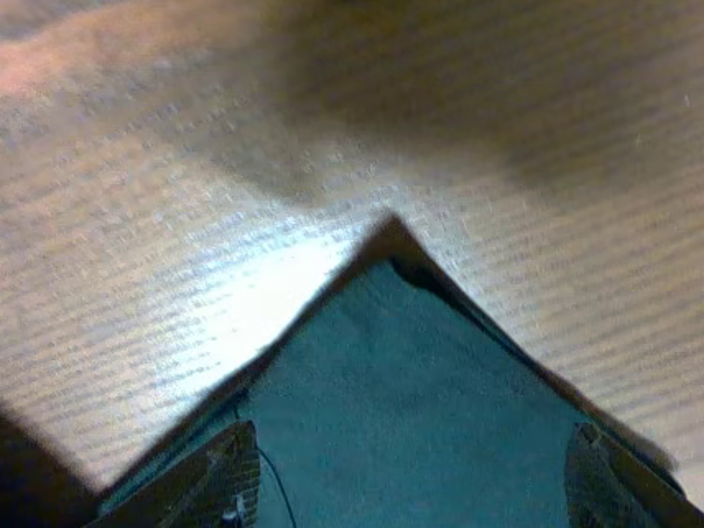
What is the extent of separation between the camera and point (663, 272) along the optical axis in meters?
0.14

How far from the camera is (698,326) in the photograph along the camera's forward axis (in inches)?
5.80

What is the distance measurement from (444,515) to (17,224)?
0.15 metres

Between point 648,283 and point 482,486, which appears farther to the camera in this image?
point 482,486

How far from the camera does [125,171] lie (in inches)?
5.76

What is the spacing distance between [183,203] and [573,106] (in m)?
0.10

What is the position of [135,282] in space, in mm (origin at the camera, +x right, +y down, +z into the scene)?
(-59, 5, 155)

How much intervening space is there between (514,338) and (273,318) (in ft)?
0.23

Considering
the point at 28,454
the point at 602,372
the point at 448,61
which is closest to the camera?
the point at 448,61

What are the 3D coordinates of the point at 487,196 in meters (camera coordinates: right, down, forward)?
(0.037, -0.018, 0.141)

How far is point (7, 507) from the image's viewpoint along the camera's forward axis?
181 mm

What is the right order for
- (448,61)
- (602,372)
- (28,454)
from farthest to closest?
1. (28,454)
2. (602,372)
3. (448,61)

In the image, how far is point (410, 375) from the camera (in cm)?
15.6

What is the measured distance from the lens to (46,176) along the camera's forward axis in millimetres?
148

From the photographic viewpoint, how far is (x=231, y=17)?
0.13 metres

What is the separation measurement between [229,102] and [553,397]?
124 mm

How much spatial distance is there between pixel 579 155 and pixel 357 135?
0.06 metres

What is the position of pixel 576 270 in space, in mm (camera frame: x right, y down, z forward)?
(64, 2, 145)

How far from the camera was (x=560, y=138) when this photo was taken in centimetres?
13.5

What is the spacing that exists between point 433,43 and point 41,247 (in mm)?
117

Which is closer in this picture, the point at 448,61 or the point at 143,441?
the point at 448,61

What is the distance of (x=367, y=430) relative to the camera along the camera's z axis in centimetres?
16.3
